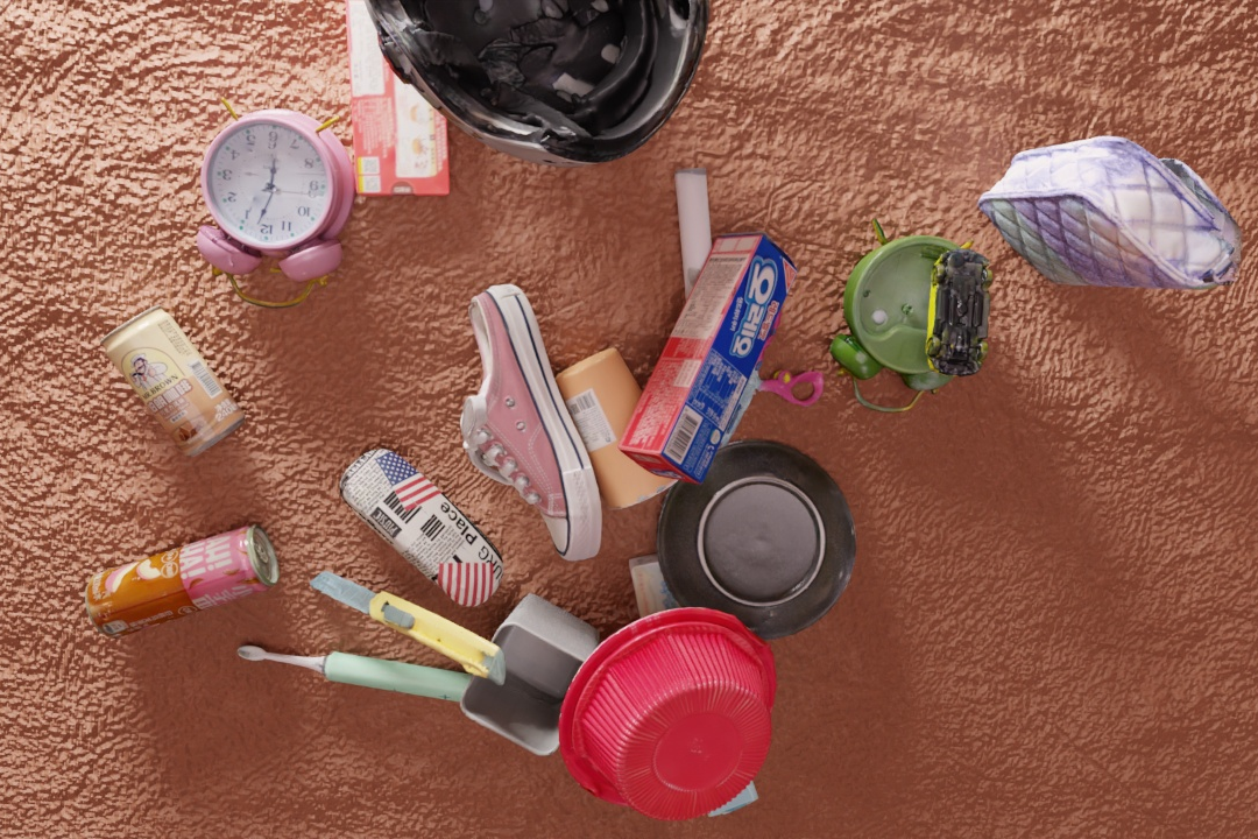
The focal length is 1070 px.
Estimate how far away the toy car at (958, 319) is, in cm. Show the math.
Edge pixels: (963, 247), (954, 376)
True size across the view ≈ 10.6 cm
Size in the image = √((963 - 954)² + (376 - 247)²) = 129 px
Distance = focal length × true size / size in the image = 1070 × 10.6 / 129 = 87.9 cm
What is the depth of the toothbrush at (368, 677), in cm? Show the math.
Edge pixels: (237, 650), (466, 689)
True size across the view ≈ 20.8 cm
Size in the image = √((466 - 237)² + (689 - 650)²) = 232 px
Distance = focal length × true size / size in the image = 1070 × 20.8 / 232 = 95.9 cm
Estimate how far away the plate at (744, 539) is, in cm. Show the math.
Edge pixels: (656, 539), (855, 539)
True size across the view ≈ 17.5 cm
Size in the image = 855 - 656 = 199 px
Distance = focal length × true size / size in the image = 1070 × 17.5 / 199 = 94.1 cm
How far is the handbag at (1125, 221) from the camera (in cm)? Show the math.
Edge pixels: (978, 208), (1225, 208)
True size across the view ≈ 19.6 cm
Size in the image = 1225 - 978 = 247 px
Distance = focal length × true size / size in the image = 1070 × 19.6 / 247 = 84.9 cm
